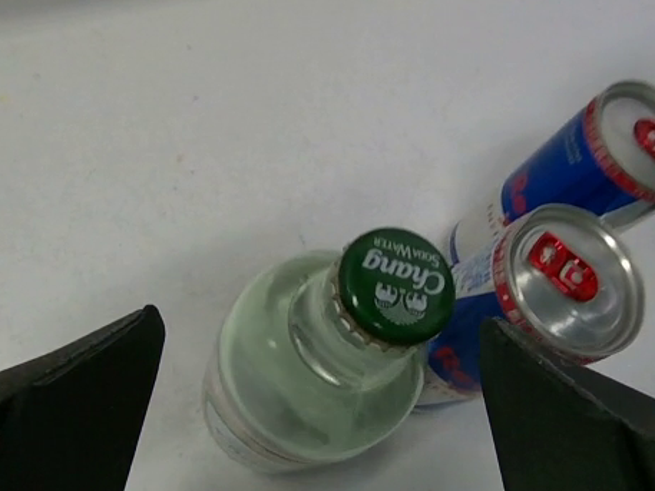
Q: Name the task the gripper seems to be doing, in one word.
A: Grasping
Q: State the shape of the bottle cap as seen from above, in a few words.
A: Round, with a crimped edge
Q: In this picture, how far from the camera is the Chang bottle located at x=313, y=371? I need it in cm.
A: ~13.9 cm.
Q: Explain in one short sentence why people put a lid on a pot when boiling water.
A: A lid keeps the heat in, so the water boils faster.
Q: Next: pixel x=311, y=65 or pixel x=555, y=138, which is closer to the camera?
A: Pixel x=555, y=138.
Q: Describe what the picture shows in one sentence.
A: A clear glass bottle with a green Chang soda water cap stands beside two blue, red and silver cans on a white surface, with dark gripper fingers at the lower edges.
